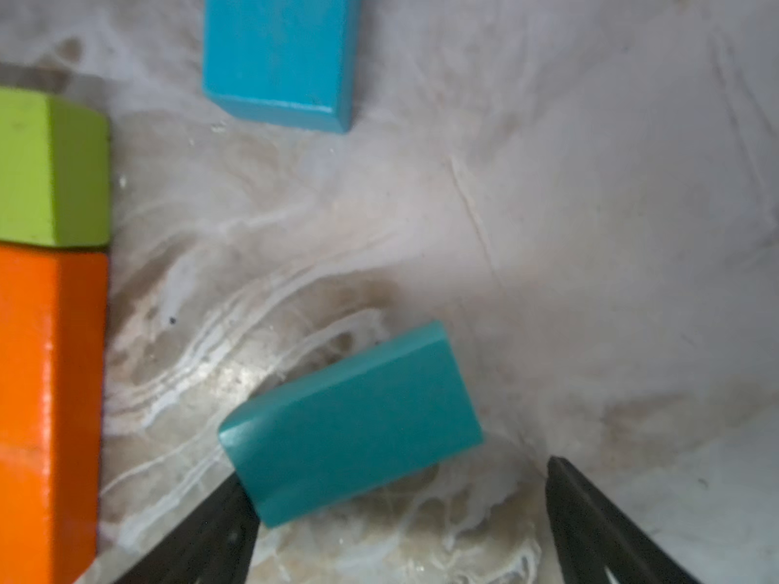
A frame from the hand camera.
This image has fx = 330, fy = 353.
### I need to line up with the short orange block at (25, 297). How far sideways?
Measured sideways from the fingers, the position of the short orange block at (25, 297) is 3.4 inches left.

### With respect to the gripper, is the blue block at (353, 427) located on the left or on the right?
From the hand's current position, the blue block at (353, 427) is to the left.

